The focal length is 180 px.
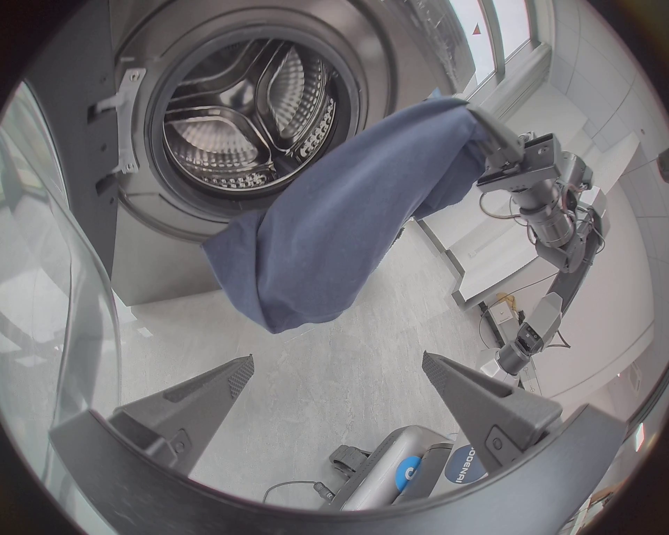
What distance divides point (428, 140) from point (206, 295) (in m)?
0.597

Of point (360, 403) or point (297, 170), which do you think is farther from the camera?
point (360, 403)

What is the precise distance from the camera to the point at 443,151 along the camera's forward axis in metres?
0.117

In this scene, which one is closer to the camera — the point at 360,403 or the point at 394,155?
the point at 394,155

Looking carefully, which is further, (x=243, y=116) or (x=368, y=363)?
(x=368, y=363)

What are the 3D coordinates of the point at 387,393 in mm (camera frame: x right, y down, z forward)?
(214, 504, 617)

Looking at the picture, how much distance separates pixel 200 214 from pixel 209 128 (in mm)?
292

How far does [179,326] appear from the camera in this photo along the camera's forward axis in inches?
14.82

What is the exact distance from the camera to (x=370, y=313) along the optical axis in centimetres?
82.2

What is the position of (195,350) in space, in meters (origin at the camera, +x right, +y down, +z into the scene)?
(-0.359, 0.215, 0.372)

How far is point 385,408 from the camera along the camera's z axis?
57.1cm

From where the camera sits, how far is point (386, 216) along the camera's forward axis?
137mm

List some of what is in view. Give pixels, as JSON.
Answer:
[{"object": "hanging cloth", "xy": [347, 216]}]

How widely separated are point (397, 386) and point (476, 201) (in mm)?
2206

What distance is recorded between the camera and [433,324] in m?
1.113

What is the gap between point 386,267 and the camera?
3.812ft

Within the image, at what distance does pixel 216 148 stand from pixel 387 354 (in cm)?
96.3

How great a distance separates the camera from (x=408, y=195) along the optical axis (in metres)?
0.132
